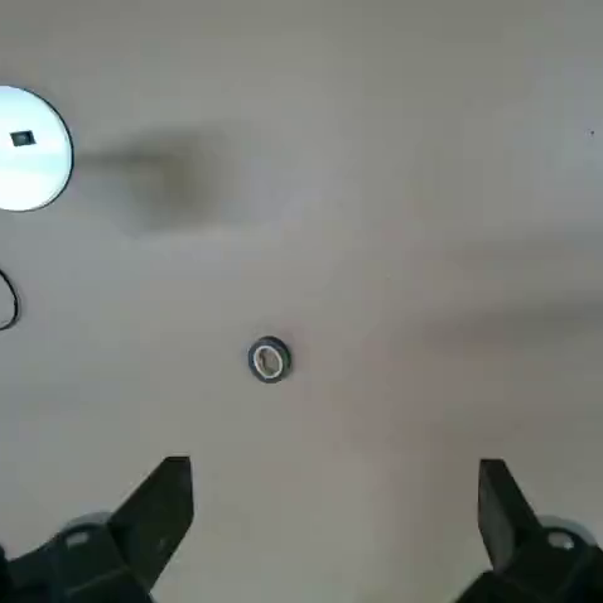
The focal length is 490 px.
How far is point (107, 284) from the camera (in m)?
0.60
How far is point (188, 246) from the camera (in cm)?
58.8
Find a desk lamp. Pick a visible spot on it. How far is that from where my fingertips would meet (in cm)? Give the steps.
Where the fingertips would meet: pixel (338, 466), depth ≈ 15.6 cm
Desk lamp: pixel (13, 163), depth ≈ 55.6 cm
Ahead = object depth − fingertip depth = 55.6 − 15.6 = 40.0 cm
Right of the fingertips ≈ -39.4 cm
Down from the fingertips ≈ -21.6 cm
Distance = √(ahead² + right² + down²) = √(40.0² + (-39.4)² + (-21.6)²) = 60.2 cm
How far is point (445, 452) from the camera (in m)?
0.63
